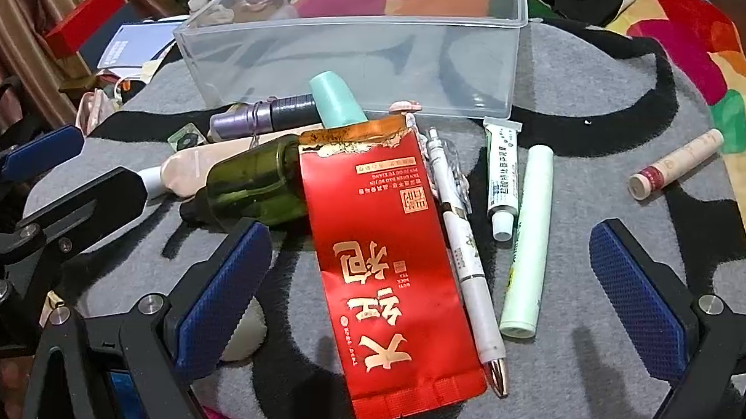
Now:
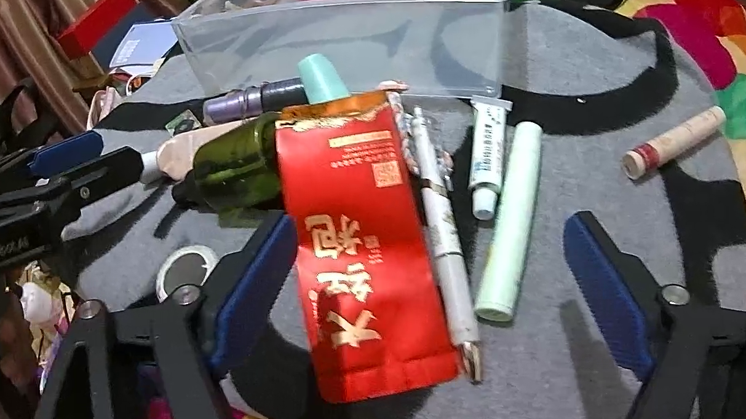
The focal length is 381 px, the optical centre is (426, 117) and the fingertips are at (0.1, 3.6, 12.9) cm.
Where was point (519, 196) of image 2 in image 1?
[537, 219]
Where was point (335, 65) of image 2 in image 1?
[348, 84]
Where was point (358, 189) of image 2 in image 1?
[385, 215]
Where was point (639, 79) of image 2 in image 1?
[641, 101]
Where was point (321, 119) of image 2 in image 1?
[345, 144]
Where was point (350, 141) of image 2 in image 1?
[376, 167]
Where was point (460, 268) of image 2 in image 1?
[485, 289]
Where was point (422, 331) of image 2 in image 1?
[451, 351]
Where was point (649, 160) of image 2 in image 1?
[655, 182]
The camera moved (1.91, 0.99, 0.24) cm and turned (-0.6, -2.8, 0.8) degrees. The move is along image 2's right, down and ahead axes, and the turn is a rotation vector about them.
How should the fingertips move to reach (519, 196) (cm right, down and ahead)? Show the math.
In image 1: (537, 219)
Lens distortion: small
Without the rotation = (537, 219) rotated by (0.6, 2.8, -0.8) degrees = (559, 215)
Disparity in x = 559 − 519 = 40 px
Pixels from centre = 559 − 426 = 133 px
Depth = (focal length × move right − pixels from centre × move ahead) / disparity = (381 × 1.91 − 133 × 0.24) / 40 = (727.71 − 31.92) / 40 = 695.79 / 40 = 17.4 cm
Right of the camera ≈ 4.4 cm
Down from the camera ≈ 3.8 cm
From the fingertips = (right, down, depth) − fingertips = (4.4, 3.8, 17.4) − (0.1, 3.6, 12.9) = (4.3, 0.2, 4.5) cm
Between the fingers? no
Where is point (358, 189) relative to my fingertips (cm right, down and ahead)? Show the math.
In image 1: (385, 215)
Lens distortion: small
Without the rotation = (385, 215) rotated by (0.6, 2.8, -0.8) degrees = (405, 211)
Disparity in x = 405 − 358 = 47 px
Pixels from centre = 405 − 426 = -21 px
Depth = (focal length × move right − pixels from centre × move ahead) / disparity = (381 × 1.91 − (-21) × 0.24) / 47 = (727.71 − (-5.04)) / 47 = 732.75 / 47 = 15.6 cm
Right of the camera = (x − centre x) × depth / focal length = (358 − 426) × 15.6 / 381 = -2.8 cm
Down from the camera = (y − centre y) × depth / focal length = (189 − 117) × 15.6 / 381 = 2.9 cm
From the fingertips = (right, down, depth) − fingertips = (-2.8, 2.9, 15.6) − (0.1, 3.6, 12.9) = (-2.9, -0.7, 2.7) cm
Between the fingers? no
